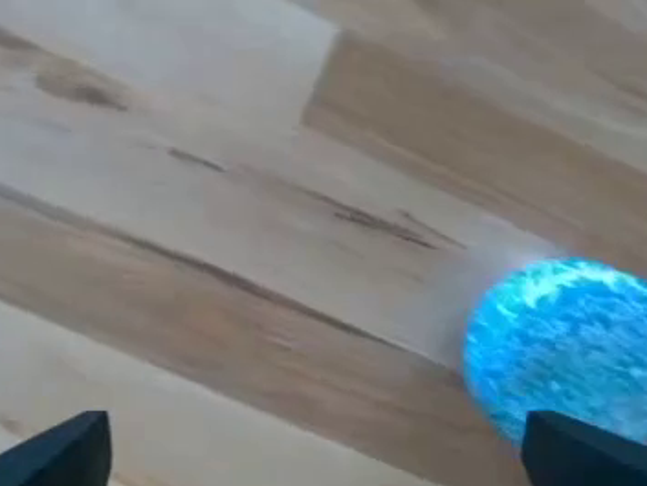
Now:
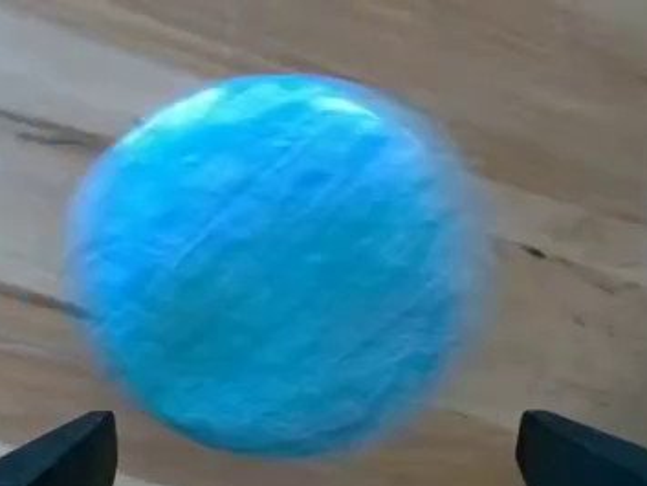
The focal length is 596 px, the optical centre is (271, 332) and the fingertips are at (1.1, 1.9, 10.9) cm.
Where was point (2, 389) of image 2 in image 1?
[269, 371]
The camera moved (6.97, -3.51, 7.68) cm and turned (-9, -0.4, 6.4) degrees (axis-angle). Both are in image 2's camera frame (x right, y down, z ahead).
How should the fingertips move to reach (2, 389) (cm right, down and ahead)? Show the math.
Same point in image 1: (269, 371)
Lens distortion: small
Without the rotation = (269, 371) rotated by (9, 0.4, -6.4) degrees = (272, 277)
Shift in x = 272 - 2 = 270 px
Pixels from centre = 272 - 271 = 1 px
Depth = (focal length · move right - pixels from centre · move ahead) / shift = (596 · 6.97 - 1 · 7.68) / 270 = (4154.12 - 7.68) / 270 = 4146.44 / 270 = 15.4 cm
Right of the camera = (x - centre x) · depth / focal length = (2 - 271) · 15.4 / 596 = -7.0 cm
Down from the camera = (y - centre y) · depth / focal length = (389 - 332) · 15.4 / 596 = 1.5 cm
Offset = (right, down, depth) - fingertips = (-7.0, 1.5, 15.4) - (1.1, 1.9, 10.9) = (-8.1, -0.4, 4.5) cm
Between the fingers? no
